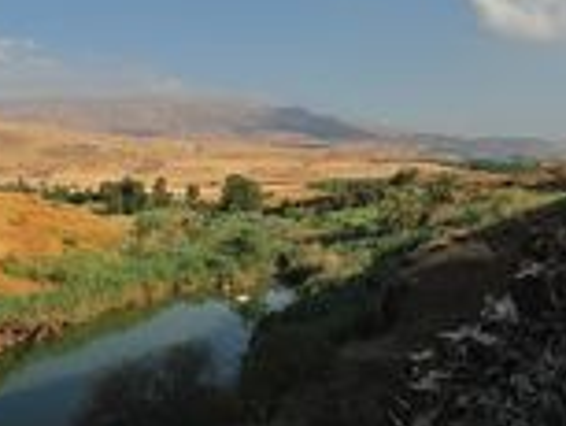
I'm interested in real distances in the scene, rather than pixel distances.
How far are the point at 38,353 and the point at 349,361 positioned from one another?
15493 mm

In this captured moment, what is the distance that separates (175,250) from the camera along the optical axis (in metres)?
42.4

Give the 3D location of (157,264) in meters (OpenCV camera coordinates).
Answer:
(-3.25, 1.34, 39.27)

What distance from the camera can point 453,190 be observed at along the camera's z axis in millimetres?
57142

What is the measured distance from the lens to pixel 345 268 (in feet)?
114

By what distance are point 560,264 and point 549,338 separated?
837 mm

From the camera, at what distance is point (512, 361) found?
9353mm

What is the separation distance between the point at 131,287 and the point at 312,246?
924 cm

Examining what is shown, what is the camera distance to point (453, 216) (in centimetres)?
4070

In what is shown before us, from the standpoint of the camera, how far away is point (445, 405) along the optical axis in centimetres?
950

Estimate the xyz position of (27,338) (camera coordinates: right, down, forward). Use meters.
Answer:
(-5.11, 2.52, 30.35)

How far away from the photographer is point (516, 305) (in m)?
9.85

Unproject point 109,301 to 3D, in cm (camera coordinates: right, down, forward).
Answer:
(-400, 205, 3488)

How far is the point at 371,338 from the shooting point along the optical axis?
669 inches

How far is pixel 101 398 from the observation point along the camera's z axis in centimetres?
1937
